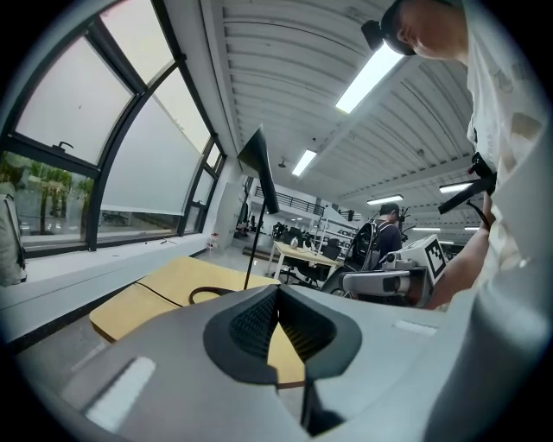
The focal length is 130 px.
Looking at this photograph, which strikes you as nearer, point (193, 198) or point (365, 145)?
point (365, 145)

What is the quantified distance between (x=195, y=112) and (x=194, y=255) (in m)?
2.66

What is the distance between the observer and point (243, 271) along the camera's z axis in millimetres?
2616

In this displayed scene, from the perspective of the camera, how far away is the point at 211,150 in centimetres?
234.9

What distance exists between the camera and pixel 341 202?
4414 millimetres

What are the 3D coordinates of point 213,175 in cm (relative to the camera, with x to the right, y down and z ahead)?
(-149.9, -110.7, 290.3)

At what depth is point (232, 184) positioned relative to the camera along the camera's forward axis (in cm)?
320.2

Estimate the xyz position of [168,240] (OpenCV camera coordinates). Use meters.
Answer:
(-1.703, 0.309, 1.735)

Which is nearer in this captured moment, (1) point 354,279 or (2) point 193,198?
(1) point 354,279

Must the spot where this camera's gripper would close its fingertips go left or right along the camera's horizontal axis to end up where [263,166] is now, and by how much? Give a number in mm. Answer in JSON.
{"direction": "left", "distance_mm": 47}

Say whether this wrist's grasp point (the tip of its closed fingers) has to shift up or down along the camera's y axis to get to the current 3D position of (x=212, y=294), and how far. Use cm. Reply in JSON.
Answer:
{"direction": "down", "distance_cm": 22.7}

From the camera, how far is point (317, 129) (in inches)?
77.59

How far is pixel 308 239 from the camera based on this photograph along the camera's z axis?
442.6 cm

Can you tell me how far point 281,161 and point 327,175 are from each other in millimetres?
1391

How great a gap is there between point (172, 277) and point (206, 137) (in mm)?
2748

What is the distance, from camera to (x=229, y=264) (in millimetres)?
2717

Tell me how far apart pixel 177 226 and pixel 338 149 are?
11.479 feet

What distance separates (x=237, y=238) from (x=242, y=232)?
0.35 metres

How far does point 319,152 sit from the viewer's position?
2.44 m

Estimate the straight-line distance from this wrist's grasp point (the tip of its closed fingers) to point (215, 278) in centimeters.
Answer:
58.8

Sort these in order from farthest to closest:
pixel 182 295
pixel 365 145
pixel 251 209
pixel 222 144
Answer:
pixel 251 209 → pixel 222 144 → pixel 365 145 → pixel 182 295

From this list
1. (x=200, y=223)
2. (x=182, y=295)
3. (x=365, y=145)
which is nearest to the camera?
(x=182, y=295)

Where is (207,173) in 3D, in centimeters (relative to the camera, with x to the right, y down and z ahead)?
(-152.5, -108.5, 265.0)

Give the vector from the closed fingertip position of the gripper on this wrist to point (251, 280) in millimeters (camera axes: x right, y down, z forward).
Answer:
(-140, 274, 571)

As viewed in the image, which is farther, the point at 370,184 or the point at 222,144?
the point at 370,184

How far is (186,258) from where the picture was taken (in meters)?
0.65

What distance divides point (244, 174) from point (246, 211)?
1.34m
